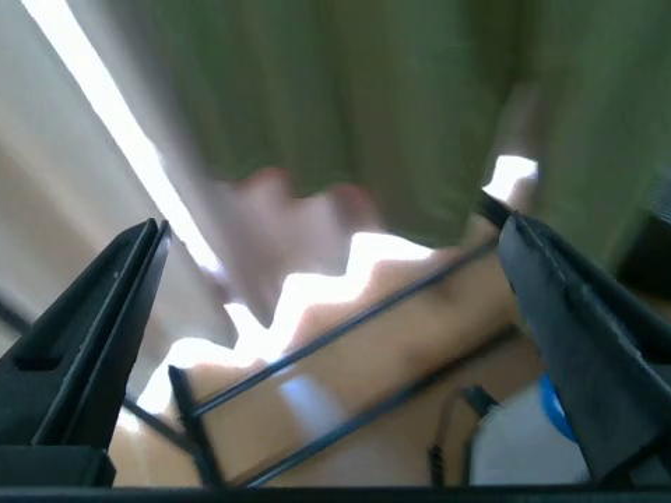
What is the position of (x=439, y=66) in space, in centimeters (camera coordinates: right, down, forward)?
(7.3, -13.2, 33.0)

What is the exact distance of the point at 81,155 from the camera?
19.02 inches

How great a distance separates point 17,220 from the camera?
51.0cm

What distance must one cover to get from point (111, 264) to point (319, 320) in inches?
29.43

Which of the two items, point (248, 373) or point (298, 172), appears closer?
point (298, 172)

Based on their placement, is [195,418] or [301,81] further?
[195,418]

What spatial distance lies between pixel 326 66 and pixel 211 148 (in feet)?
0.591

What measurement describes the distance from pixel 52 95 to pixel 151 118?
94mm

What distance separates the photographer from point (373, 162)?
450mm

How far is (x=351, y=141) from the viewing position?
46.0 centimetres

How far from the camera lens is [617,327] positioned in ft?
0.378

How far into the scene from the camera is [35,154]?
486mm

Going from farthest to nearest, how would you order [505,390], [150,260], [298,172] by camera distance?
[505,390] → [298,172] → [150,260]

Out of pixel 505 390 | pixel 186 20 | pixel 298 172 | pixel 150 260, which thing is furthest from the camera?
pixel 505 390

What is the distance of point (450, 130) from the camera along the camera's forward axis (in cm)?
37.6

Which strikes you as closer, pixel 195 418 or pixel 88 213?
pixel 88 213

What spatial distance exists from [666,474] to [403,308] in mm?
761

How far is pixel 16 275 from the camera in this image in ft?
1.742

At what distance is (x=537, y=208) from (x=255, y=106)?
0.280 m

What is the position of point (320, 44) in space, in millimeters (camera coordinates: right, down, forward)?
(-13, -171, 375)

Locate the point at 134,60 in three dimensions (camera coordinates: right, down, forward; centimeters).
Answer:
(-19.2, -18.3, 42.0)

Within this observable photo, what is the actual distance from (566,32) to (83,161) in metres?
0.472

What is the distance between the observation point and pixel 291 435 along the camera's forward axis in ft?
2.462
